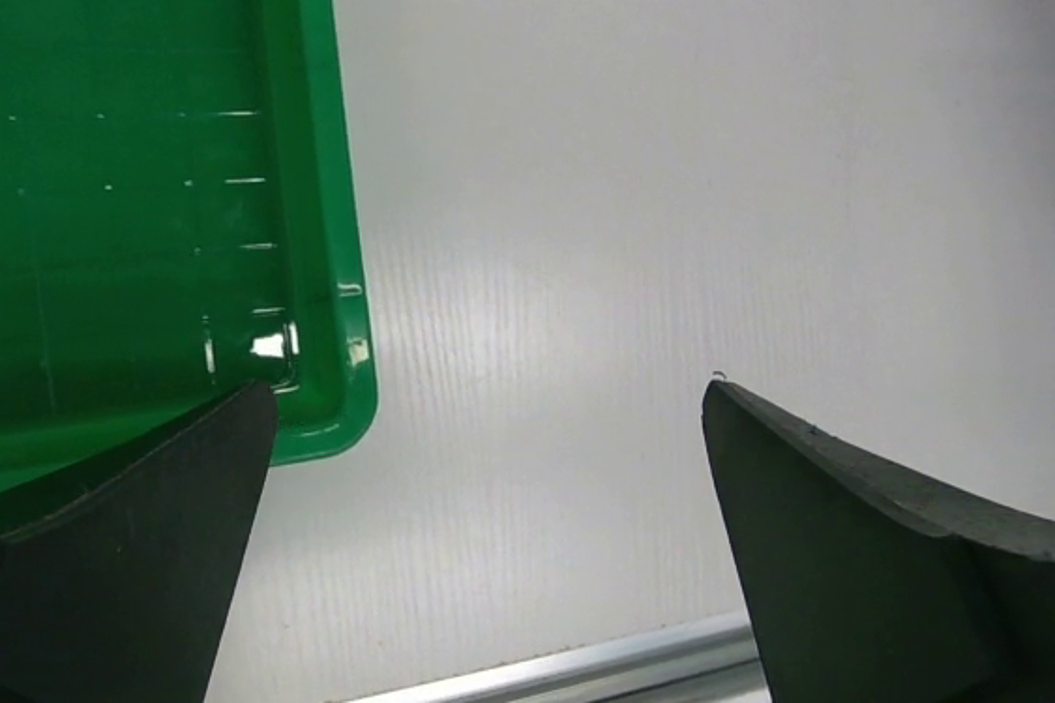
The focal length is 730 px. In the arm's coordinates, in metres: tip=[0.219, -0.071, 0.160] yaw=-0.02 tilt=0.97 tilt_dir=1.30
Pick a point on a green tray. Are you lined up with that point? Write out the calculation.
Green tray: pixel (124, 244)
Going straight down, the gripper lands at: (364, 381)
Error right in the picture ≈ -0.077 m
Error up in the picture ≈ 0.048 m
Picture right, in the arm's axes = (cos(yaw), sin(yaw)) = (cos(-0.02), sin(-0.02)) = (1.000, -0.020)
Picture up, in the arm's axes = (-sin(yaw), cos(yaw)) = (0.020, 1.000)
Move = error right × picture right + error up × picture up = -0.077 × (1.000, -0.020) + 0.048 × (0.020, 1.000) = (-0.076, 0.050) m
Target = tip + move = (0.219, -0.071) + (-0.076, 0.050) = (0.143, -0.021) m
Length of the move = √((-0.076)² + 0.050²) = 0.091 m
Lined up (within 0.02 m)? 0.091 ≥ 0.02, so no
